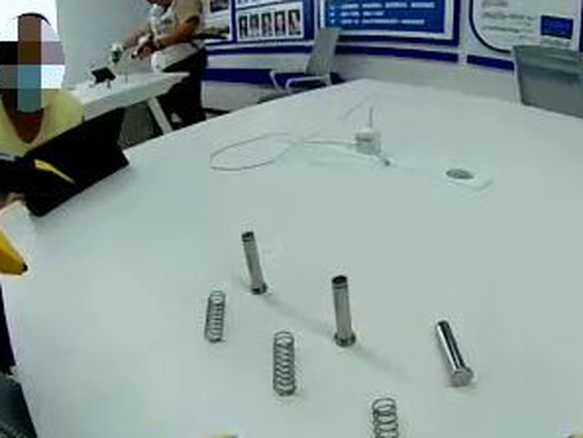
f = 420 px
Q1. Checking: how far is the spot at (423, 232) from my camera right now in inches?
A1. 17.1 in

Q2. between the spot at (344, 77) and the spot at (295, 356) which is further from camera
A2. The spot at (344, 77)

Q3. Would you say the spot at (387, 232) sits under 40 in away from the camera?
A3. Yes

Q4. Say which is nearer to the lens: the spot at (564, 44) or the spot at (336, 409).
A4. The spot at (336, 409)

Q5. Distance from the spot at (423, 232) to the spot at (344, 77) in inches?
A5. 106.5 in

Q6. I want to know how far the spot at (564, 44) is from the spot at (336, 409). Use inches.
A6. 85.4 in

